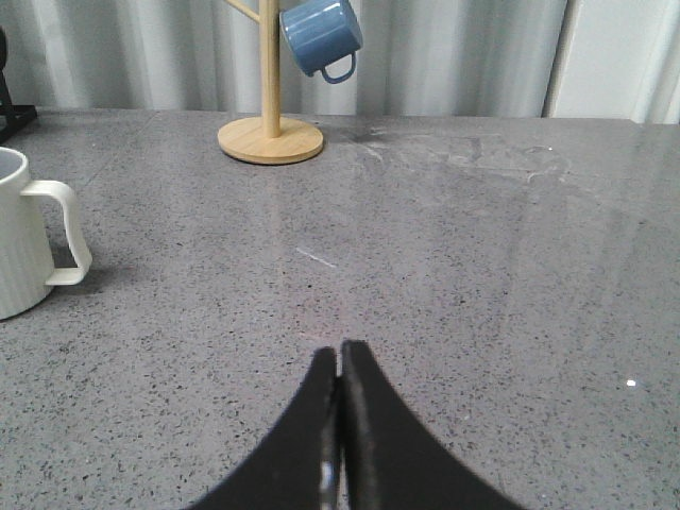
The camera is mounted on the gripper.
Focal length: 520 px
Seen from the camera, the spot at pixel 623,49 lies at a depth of 70.1 centimeters.
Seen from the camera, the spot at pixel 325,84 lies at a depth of 74.4 centimeters.
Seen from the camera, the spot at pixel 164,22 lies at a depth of 68.4 centimeters.
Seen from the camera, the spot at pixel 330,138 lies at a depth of 66.1 centimeters.
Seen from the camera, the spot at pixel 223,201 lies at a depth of 50.9 centimeters.
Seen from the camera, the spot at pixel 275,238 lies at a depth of 45.1 centimeters.
